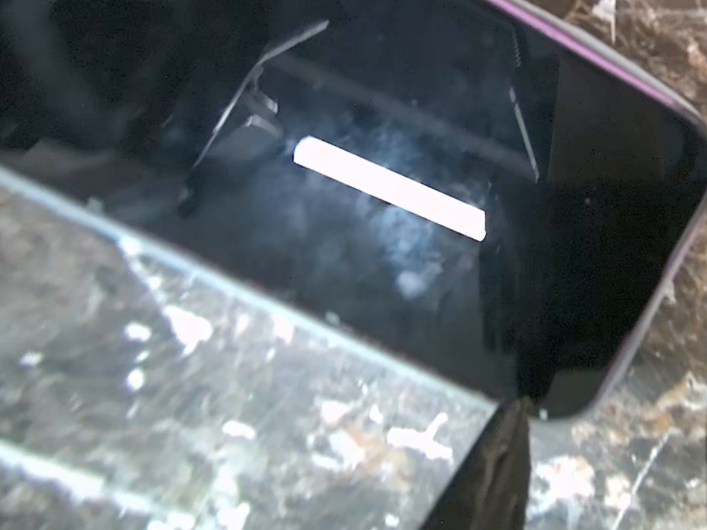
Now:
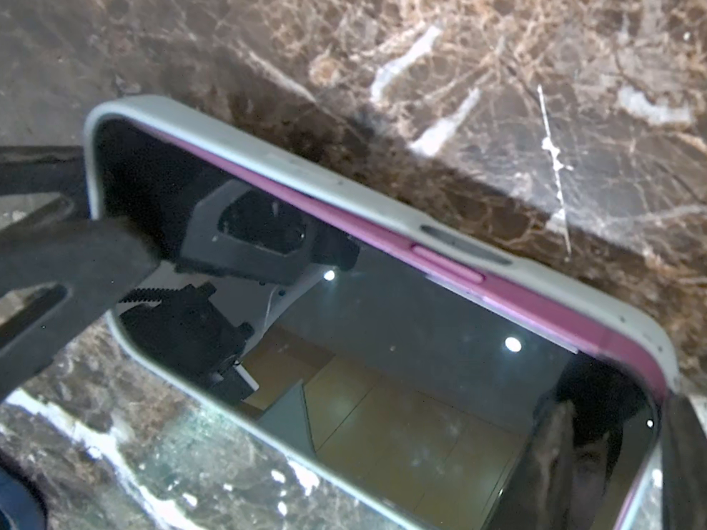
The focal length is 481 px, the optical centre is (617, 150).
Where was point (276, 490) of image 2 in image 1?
[129, 353]
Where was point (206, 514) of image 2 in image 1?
out of view
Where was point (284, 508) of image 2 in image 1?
[138, 379]
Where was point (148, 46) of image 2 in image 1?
out of view
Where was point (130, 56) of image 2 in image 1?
out of view
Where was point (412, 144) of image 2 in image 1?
out of view
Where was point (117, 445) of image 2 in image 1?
out of view
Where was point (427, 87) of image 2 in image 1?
out of view
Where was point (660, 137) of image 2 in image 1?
out of view
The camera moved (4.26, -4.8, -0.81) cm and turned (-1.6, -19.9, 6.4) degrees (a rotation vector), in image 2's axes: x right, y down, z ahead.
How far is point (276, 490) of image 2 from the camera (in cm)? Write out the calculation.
In image 1: (129, 353)
Lens distortion: small, but non-square pixels can throw off triangulation
Depth ~ 14.4 cm
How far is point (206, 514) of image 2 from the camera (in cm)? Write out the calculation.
In image 1: out of view, so can't triangulate
Depth ~ 15.4 cm
